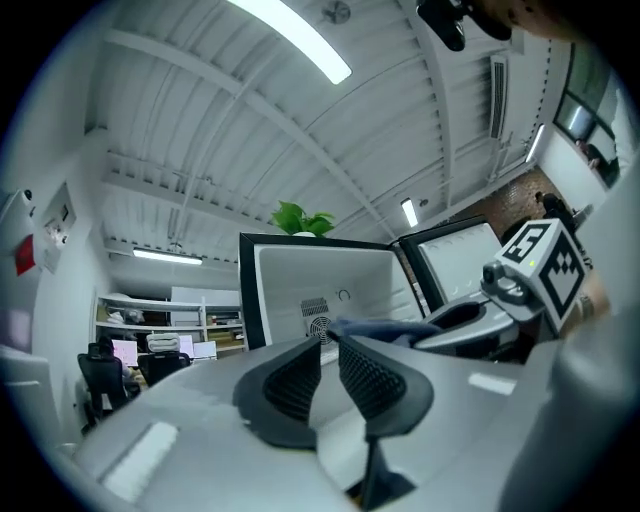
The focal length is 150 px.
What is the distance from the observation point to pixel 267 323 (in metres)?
0.182

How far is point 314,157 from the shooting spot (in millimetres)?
1717

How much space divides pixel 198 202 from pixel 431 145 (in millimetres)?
3580

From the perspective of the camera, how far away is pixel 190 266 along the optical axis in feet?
8.958

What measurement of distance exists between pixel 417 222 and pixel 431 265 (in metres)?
3.400

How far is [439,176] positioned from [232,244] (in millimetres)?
4430

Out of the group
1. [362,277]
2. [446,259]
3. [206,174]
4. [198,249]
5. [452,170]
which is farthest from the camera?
[198,249]

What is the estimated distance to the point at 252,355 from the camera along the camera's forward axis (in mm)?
73

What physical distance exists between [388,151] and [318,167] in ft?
3.431

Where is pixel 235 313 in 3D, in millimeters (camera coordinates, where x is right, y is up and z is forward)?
(-2122, -1259, 3158)

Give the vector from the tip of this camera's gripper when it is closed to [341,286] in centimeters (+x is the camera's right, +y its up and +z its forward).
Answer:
(5.0, -4.1, 42.6)

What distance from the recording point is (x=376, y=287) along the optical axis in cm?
47.0

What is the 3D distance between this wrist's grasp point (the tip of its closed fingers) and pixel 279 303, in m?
0.329

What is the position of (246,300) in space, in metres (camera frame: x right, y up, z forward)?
(-0.103, -0.053, 0.182)

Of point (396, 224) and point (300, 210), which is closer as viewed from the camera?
point (300, 210)

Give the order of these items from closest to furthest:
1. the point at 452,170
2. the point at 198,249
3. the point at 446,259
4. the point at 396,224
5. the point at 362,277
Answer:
the point at 446,259 < the point at 362,277 < the point at 452,170 < the point at 198,249 < the point at 396,224

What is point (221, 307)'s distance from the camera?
9.325 ft

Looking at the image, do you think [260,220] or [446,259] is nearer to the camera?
[446,259]

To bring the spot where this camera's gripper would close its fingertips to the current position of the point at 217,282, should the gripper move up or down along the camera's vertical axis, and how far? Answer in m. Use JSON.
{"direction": "down", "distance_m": 0.529}

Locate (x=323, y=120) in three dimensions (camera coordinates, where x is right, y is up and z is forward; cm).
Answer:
(-2.1, 153.2, 130.3)

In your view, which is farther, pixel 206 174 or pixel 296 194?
pixel 296 194

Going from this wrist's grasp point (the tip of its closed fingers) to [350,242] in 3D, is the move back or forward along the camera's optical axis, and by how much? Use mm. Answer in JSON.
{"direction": "forward", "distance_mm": 236}

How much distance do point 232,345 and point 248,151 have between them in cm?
332.9

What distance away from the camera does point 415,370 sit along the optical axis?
0.054 metres

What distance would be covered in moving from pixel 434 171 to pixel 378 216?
144.5cm

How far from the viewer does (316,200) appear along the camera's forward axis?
241.3 cm

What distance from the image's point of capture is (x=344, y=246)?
1.073ft
